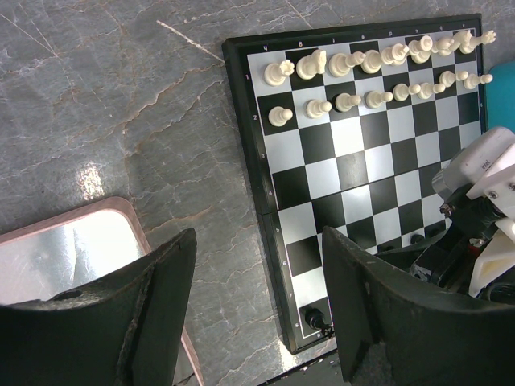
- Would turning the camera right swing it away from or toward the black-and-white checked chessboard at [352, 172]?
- toward
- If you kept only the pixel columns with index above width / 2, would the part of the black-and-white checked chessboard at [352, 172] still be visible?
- yes
